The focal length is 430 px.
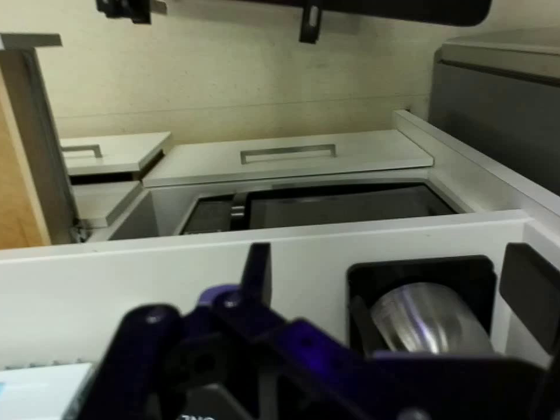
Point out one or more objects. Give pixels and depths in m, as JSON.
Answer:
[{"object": "carafe", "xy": [424, 318], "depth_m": 0.560}]

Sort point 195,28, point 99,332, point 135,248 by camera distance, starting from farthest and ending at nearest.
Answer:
point 195,28 > point 99,332 > point 135,248

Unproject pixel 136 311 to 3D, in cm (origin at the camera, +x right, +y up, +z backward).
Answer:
(-3.6, -2.6, -11.0)

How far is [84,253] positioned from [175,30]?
94.8 cm

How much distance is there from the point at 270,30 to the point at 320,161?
52.4cm

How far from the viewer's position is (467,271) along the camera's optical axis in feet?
1.986

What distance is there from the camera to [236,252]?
607 millimetres

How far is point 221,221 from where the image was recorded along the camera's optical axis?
82.6cm

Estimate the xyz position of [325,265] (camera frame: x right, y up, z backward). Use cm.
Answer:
(6.6, -8.0, -61.5)

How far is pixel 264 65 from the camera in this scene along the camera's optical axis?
137.1 centimetres

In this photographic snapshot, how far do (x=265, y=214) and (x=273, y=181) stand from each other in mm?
167

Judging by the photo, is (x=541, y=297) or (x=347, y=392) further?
(x=541, y=297)

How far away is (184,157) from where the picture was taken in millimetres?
1188

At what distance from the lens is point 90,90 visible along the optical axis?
1.389 metres

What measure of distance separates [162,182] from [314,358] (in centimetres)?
98.1

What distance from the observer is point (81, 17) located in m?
1.315

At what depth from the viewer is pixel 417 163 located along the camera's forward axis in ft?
3.341
